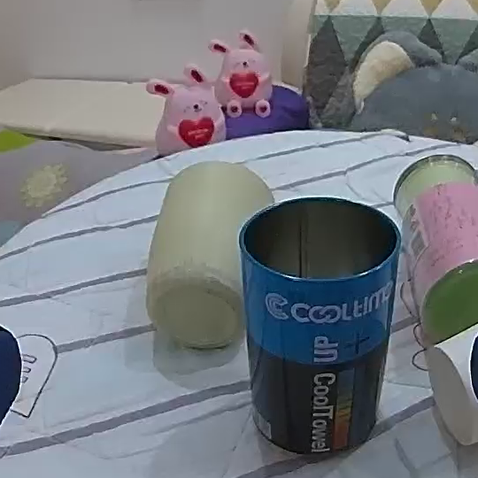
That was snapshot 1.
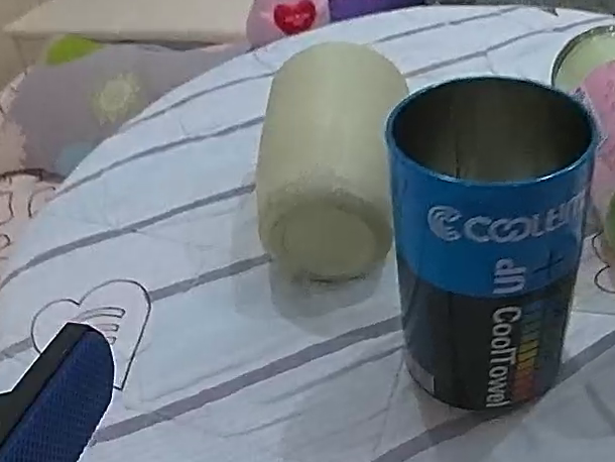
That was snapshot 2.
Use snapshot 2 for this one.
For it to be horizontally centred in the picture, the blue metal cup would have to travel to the left.
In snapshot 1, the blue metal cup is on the right.
